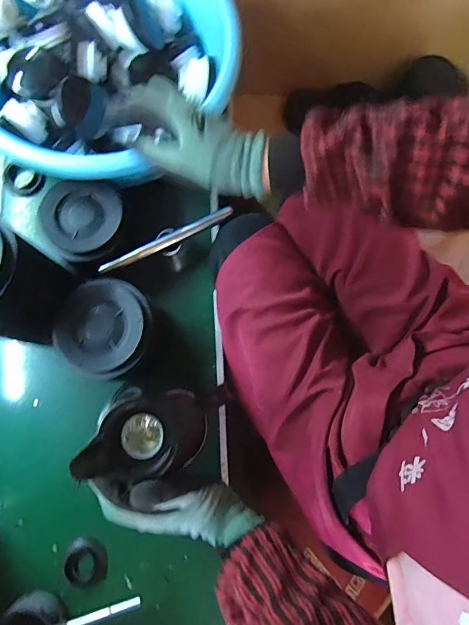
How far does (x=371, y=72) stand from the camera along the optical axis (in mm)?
1036

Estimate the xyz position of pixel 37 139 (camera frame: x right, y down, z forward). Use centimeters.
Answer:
(-25.5, -22.4, 51.1)

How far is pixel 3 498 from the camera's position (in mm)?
518

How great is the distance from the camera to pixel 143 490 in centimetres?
35.9

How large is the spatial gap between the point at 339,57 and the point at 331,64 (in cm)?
3.4

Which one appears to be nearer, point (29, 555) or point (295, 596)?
point (295, 596)

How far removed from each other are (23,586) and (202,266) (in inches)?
19.05

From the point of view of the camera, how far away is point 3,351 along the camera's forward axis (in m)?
0.558

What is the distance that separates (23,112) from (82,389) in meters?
0.375

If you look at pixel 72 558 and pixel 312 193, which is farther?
pixel 72 558

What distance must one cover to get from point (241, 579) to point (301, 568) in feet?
0.191

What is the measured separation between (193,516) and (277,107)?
103.9 cm

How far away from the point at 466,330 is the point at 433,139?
27.0 cm

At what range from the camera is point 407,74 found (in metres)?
1.027

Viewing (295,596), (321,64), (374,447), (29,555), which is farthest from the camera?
(321,64)

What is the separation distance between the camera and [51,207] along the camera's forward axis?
1.649 ft

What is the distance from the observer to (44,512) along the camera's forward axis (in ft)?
1.717

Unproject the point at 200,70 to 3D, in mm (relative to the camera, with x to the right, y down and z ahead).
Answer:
(-48, -350, 570)

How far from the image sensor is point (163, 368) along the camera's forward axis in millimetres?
577

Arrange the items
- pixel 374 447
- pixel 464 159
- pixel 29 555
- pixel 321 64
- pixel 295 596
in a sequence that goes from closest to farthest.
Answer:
pixel 464 159 < pixel 295 596 < pixel 374 447 < pixel 29 555 < pixel 321 64

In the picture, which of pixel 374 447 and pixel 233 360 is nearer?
pixel 374 447

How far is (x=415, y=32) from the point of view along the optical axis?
89.2 centimetres

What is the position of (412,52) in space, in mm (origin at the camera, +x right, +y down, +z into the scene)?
(429, -628, 955)
